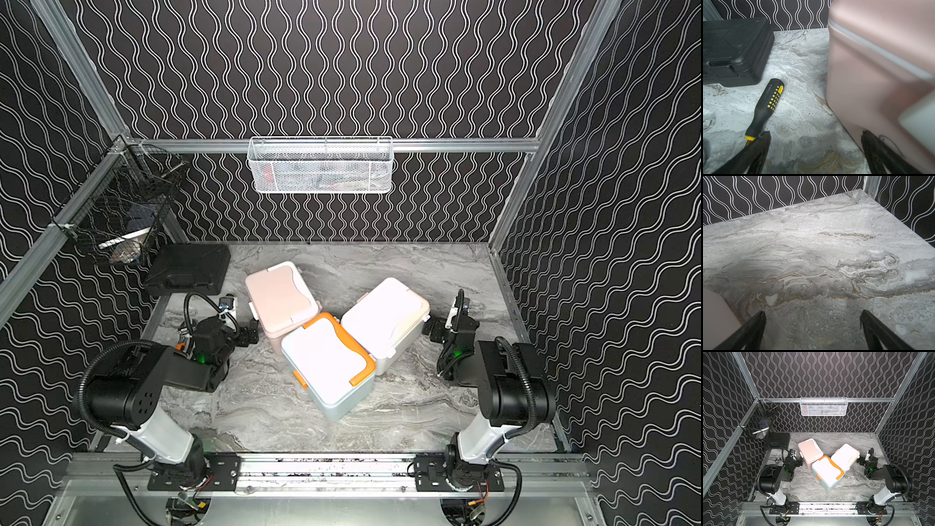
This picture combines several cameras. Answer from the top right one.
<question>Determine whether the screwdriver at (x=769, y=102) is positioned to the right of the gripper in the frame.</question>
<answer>No</answer>
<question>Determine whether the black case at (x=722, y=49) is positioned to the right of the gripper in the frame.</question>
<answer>No</answer>
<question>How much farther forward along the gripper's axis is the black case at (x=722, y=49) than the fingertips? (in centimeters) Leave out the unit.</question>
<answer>11.8</answer>
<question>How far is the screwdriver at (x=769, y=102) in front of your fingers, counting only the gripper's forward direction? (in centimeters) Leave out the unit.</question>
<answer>6.2</answer>
